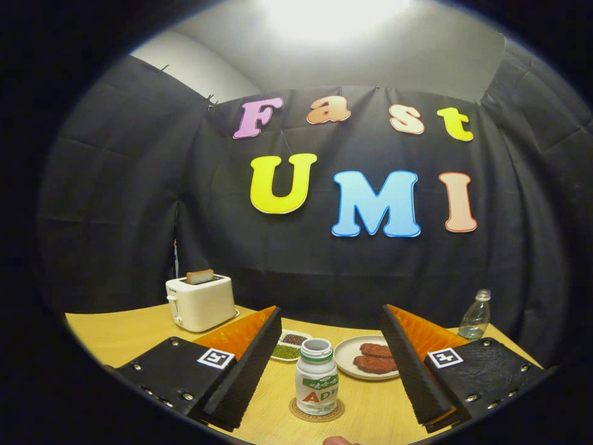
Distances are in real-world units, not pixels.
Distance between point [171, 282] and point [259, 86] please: Approximately 194.9 cm.
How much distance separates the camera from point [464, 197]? Approximately 60.0 cm.
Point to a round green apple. No round green apple in view.
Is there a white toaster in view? Yes.
